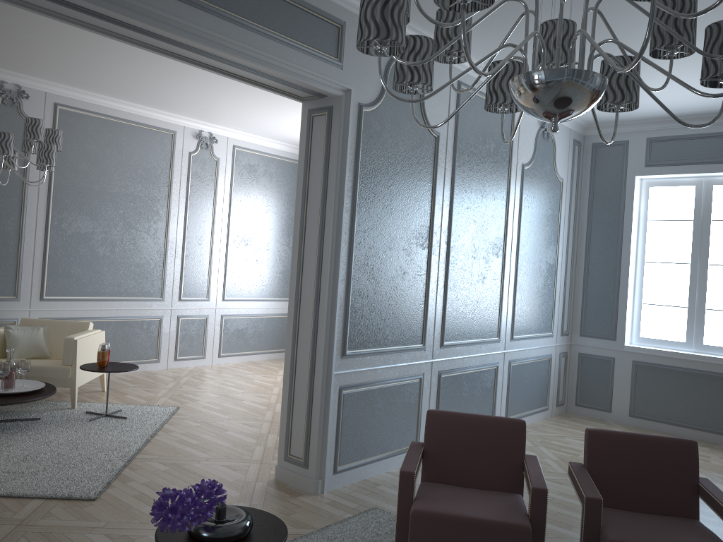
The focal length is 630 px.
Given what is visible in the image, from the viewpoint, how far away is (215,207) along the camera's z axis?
719 centimetres

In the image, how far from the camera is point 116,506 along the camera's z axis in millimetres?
3087

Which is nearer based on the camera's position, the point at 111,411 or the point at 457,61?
the point at 457,61

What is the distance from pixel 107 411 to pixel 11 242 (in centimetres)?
190

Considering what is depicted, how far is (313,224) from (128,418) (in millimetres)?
2305

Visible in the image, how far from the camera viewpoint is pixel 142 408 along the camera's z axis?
4986 mm

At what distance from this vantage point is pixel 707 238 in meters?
5.44

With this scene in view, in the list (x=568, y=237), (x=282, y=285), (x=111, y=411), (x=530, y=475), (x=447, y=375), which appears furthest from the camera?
(x=282, y=285)

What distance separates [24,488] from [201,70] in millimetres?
3288

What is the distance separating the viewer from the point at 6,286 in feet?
18.2

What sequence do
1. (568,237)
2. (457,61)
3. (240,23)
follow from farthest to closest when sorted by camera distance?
(568,237), (240,23), (457,61)

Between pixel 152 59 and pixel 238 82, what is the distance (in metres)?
0.75

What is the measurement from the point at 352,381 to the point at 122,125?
414cm

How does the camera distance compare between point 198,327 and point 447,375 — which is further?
point 198,327

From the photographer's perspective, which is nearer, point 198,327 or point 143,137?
point 143,137

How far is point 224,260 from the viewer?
7334 mm

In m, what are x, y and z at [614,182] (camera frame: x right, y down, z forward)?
(2.35, -0.72, 5.82)

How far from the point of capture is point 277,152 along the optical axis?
25.8ft

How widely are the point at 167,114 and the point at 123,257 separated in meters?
1.59

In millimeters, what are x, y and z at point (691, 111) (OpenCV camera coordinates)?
(2758, -1245, 5231)

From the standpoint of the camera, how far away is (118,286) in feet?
20.8

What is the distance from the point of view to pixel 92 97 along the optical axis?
19.8 feet

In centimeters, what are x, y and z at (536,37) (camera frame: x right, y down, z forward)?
(42, -53, 150)
